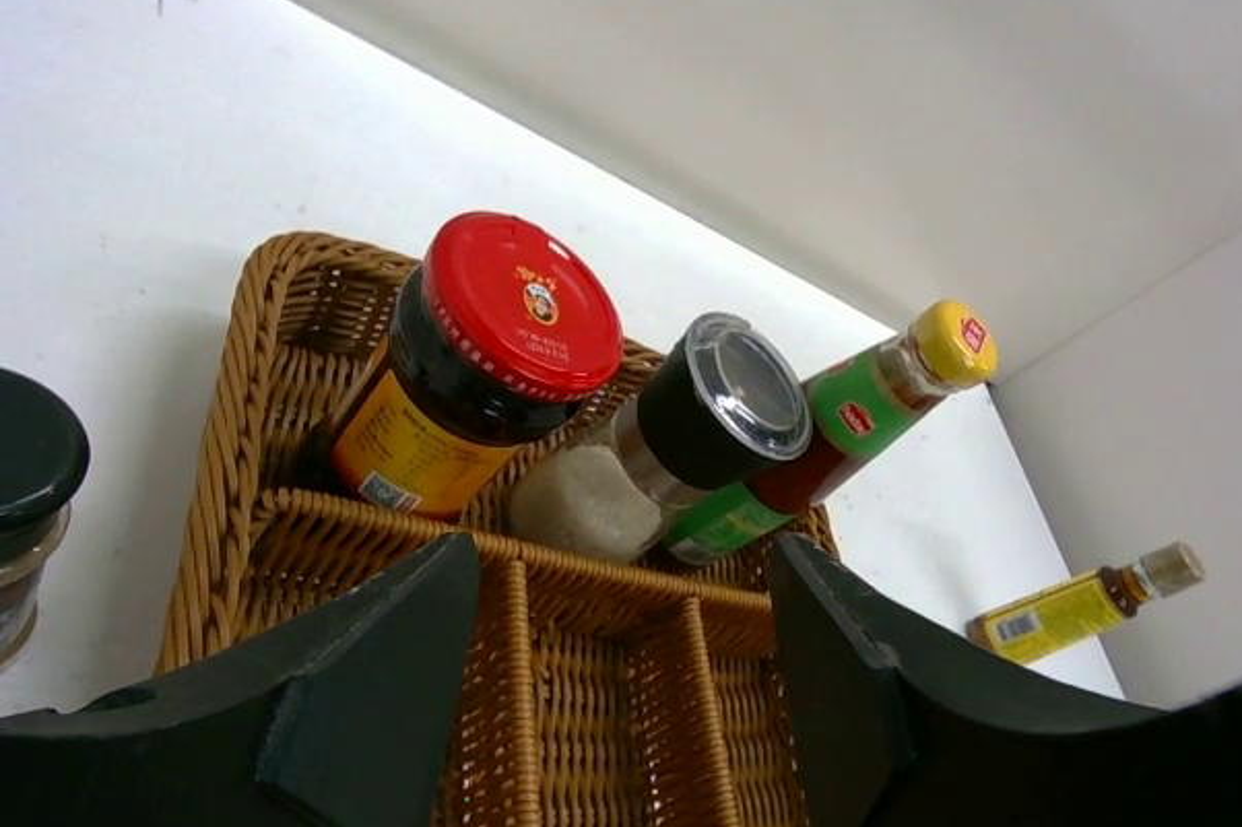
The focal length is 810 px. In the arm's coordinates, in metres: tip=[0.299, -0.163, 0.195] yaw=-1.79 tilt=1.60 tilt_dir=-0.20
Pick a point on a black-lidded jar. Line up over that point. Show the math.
Black-lidded jar: pixel (44, 446)
Going straight down, the gripper lands at: (292, 807)
Offset right in the picture ≈ -0.097 m
Offset up in the picture ≈ 0.030 m
Picture right, in the arm's axes = (cos(yaw), sin(yaw)) = (cos(-1.79), sin(-1.79)) = (-0.217, -0.976)
Picture up, in the arm's axes = (-sin(yaw), cos(yaw)) = (0.976, -0.217)
Move = offset right · picture right + offset up · picture up = -0.097 · (-0.217, -0.976) + 0.030 · (0.976, -0.217) = (0.050, 0.088) m
Goal = tip + move = (0.299, -0.163) + (0.050, 0.088) = (0.349, -0.075) m
Length of the move = √(0.050² + 0.088²) = 0.101 m
Lined up to begin with (within 0.02 m)? 0.101 ≥ 0.02, so no
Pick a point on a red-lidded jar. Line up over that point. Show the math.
Red-lidded jar: pixel (506, 333)
Going straight down, the gripper lands at: (292, 807)
Offset right in the picture ≈ -0.014 m (as if seen from straight overhead; perspective puts the point's pixel right of the landing spot)
Offset up in the picture ≈ 0.088 m
Picture right, in the arm's axes = (cos(yaw), sin(yaw)) = (cos(-1.79), sin(-1.79)) = (-0.217, -0.976)
Picture up, in the arm's axes = (-sin(yaw), cos(yaw)) = (0.976, -0.217)
Move = offset right · picture right + offset up · picture up = -0.014 · (-0.217, -0.976) + 0.088 · (0.976, -0.217) = (0.089, -0.005) m
Goal = tip + move = (0.299, -0.163) + (0.089, -0.005) = (0.388, -0.168) m
Length of the move = √(0.089² + (-0.005)²) = 0.089 m
Lined up to begin with (within 0.02 m)? 0.089 ≥ 0.02, so no
